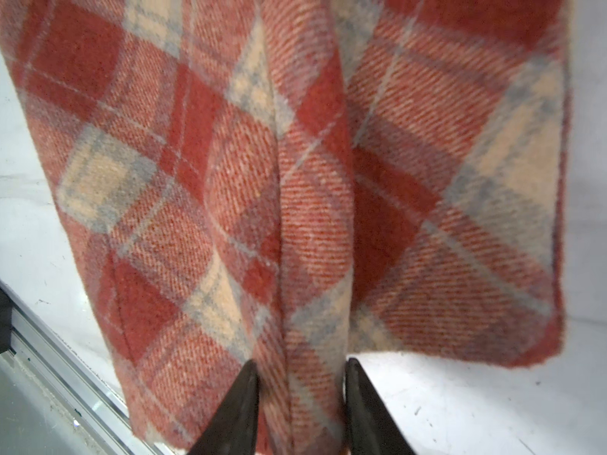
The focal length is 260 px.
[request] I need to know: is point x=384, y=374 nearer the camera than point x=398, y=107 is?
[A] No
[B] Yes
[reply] A
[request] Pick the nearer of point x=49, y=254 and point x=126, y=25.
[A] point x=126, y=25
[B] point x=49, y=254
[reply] A
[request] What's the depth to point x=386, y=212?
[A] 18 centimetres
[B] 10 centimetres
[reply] B
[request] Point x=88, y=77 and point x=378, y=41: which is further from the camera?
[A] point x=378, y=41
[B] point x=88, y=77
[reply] B
